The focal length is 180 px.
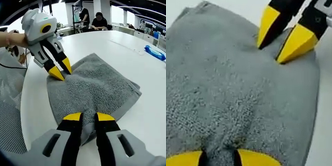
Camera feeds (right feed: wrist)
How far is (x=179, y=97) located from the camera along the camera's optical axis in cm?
13.1

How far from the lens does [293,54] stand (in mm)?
172

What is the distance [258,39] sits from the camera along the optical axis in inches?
7.55

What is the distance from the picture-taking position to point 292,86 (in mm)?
166

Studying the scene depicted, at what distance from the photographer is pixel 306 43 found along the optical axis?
6.38 inches

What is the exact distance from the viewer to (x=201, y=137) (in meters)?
0.120

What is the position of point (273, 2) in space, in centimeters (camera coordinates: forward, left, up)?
(17.9, -2.9, 8.6)

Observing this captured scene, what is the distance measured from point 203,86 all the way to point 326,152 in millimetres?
128

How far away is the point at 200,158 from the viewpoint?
0.324 ft

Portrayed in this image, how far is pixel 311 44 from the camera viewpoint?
16.6 cm

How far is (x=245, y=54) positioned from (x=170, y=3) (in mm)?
195

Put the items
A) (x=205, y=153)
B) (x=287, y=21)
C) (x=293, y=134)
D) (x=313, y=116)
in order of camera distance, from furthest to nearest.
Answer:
(x=287, y=21)
(x=313, y=116)
(x=293, y=134)
(x=205, y=153)

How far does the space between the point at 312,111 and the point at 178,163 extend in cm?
12.7

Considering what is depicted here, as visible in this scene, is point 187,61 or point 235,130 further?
point 187,61

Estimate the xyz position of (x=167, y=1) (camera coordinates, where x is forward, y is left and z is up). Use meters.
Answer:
(0.274, 0.146, 0.149)

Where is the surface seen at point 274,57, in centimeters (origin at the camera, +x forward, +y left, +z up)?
(18.6, -2.7, 2.7)

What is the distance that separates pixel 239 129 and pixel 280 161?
40 mm

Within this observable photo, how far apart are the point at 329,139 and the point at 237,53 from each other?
125 mm

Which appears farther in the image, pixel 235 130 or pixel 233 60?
pixel 233 60

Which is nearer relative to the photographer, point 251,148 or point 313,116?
point 251,148

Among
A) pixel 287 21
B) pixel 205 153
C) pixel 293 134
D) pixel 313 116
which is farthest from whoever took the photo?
pixel 287 21

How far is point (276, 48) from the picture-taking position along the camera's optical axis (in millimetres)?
194

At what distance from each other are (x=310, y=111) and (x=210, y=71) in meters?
0.100
